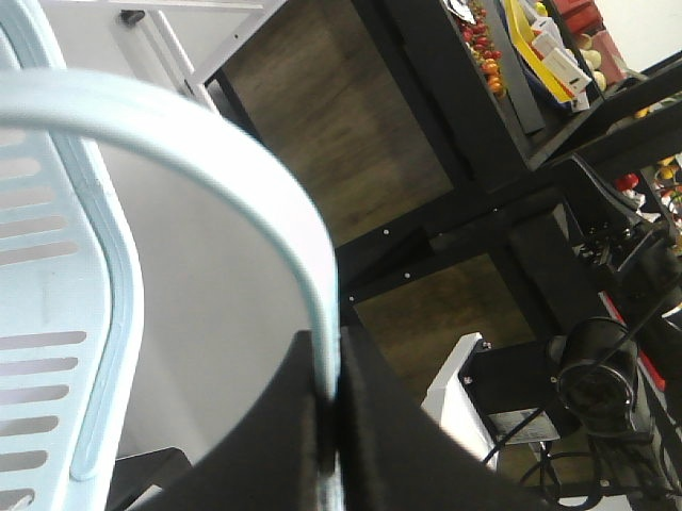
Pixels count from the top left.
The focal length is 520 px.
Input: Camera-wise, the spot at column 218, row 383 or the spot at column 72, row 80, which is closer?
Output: The spot at column 72, row 80
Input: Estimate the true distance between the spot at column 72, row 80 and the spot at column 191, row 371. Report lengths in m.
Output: ~1.294 meters
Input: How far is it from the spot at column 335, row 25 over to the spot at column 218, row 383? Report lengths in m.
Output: ~0.916 meters
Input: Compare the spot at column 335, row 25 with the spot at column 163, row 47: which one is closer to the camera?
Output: The spot at column 335, row 25
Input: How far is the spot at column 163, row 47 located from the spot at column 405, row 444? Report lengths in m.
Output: ~1.562 meters
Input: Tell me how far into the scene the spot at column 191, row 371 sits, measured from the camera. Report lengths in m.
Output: ~1.287 meters
